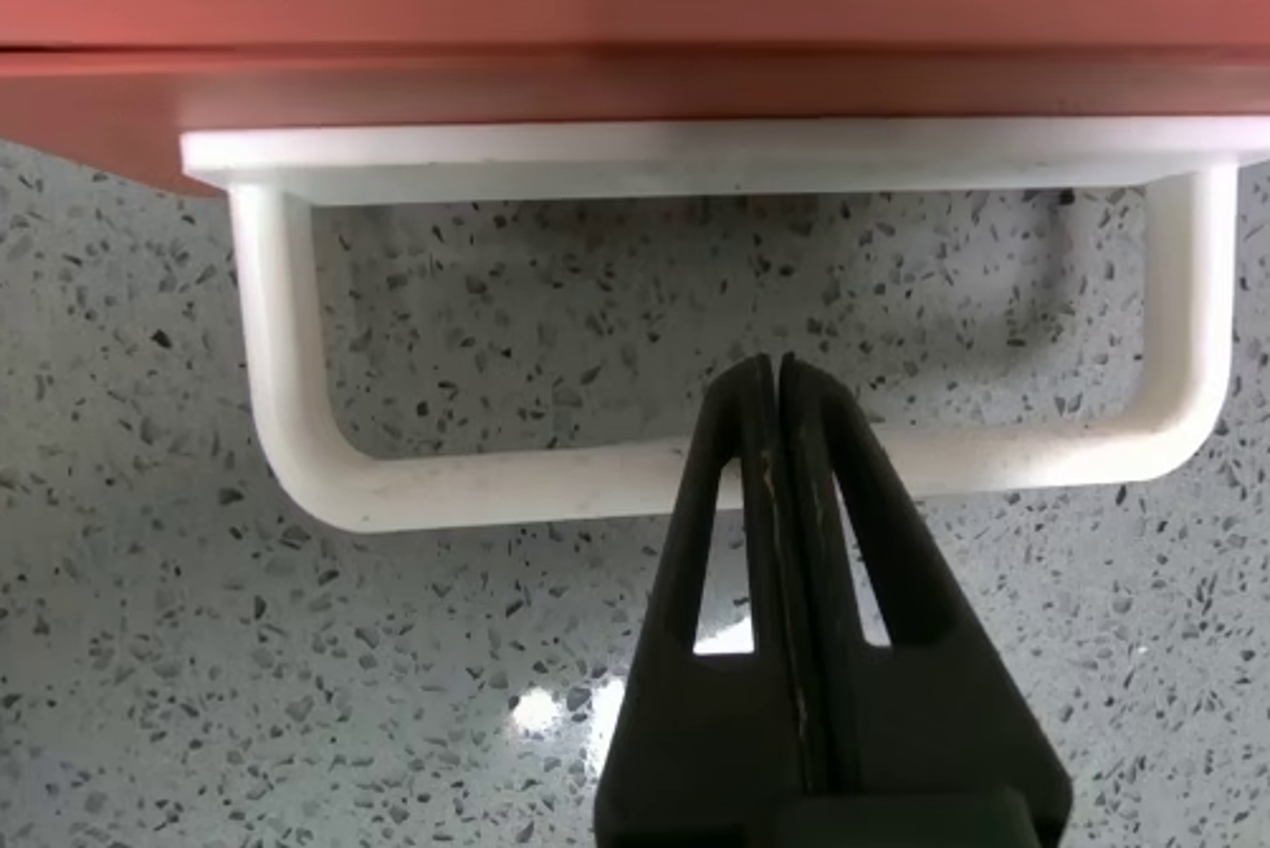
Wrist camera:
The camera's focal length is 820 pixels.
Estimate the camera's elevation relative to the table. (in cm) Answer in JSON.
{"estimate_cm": 16.1}
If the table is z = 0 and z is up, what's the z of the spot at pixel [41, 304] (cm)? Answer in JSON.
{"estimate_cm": 0.0}
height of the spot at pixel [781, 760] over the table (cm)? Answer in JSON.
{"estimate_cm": 9.5}
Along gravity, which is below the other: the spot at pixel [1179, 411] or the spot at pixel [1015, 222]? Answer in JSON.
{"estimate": "spot at pixel [1015, 222]"}
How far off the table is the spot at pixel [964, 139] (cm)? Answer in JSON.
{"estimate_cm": 6.0}
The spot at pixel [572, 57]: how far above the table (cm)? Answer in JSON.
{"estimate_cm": 7.9}
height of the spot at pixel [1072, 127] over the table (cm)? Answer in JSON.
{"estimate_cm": 6.1}
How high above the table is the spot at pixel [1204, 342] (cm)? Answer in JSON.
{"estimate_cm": 4.4}
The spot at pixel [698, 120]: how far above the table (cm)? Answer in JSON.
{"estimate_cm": 6.0}
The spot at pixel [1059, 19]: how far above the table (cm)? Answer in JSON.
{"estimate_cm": 8.3}
